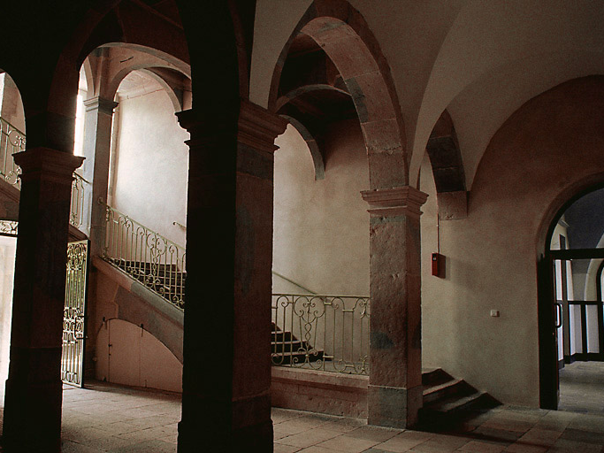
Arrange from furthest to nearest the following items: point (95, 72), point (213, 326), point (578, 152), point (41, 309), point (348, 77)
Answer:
point (95, 72) > point (578, 152) > point (348, 77) > point (41, 309) > point (213, 326)

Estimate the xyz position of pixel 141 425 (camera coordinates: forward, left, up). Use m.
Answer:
(5.56, 1.66, -2.04)

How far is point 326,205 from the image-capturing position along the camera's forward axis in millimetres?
9364

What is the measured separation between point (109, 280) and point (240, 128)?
5.66 m

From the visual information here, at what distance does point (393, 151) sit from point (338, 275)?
347cm

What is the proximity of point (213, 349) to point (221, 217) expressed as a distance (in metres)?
0.87

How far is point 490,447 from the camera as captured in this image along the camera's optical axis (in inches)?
205

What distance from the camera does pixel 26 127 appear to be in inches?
201

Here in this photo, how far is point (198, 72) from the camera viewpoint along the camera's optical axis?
3.78 m

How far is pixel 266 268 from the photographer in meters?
3.83

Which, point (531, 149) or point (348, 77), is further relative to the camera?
point (531, 149)

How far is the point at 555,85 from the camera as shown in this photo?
24.6 feet

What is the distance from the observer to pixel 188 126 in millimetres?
3705

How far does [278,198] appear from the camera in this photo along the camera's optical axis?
9875mm

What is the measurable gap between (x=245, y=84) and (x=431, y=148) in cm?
481

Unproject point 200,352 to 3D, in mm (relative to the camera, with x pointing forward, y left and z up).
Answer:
(3567, 670, -830)

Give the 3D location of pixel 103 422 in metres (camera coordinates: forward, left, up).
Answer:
(5.64, 2.08, -2.05)

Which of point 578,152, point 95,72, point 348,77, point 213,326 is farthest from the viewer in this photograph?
point 95,72

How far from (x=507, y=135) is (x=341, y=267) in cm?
328

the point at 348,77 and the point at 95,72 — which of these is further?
the point at 95,72

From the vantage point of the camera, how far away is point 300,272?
31.4 ft

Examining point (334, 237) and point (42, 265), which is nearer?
point (42, 265)

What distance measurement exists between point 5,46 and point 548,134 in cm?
676
